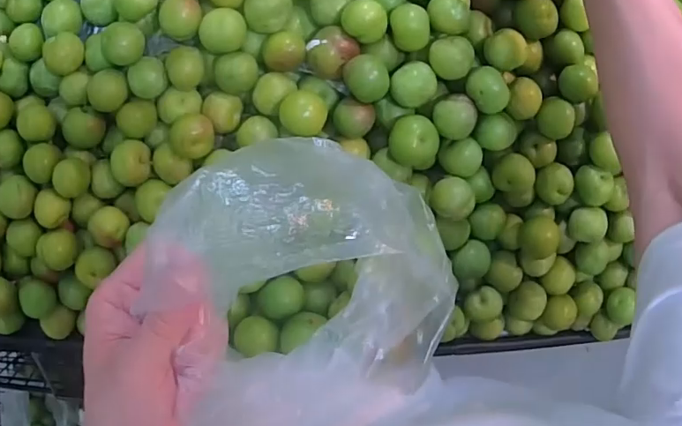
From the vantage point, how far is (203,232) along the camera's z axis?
0.240 metres

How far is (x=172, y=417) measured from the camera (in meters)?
0.270

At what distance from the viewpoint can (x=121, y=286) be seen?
266mm

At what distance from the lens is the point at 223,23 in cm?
40.8

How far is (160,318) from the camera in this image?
0.240m

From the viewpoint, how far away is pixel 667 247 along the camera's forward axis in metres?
0.266

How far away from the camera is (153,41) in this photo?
43.3 centimetres

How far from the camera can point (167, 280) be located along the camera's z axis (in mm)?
242

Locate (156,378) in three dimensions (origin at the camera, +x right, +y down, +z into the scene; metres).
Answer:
(-0.089, 0.081, 0.245)

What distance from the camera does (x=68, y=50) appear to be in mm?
417
